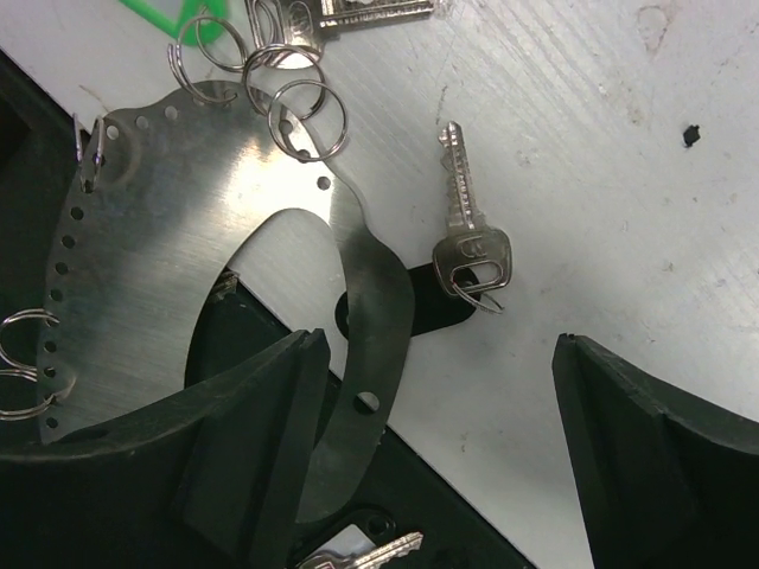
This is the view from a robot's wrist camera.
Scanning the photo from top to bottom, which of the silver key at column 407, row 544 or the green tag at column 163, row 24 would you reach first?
the green tag
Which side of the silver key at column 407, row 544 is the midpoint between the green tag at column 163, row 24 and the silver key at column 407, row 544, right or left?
left
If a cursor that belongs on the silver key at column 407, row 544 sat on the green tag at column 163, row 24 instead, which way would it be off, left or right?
left
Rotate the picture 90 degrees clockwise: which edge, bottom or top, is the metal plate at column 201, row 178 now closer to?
top
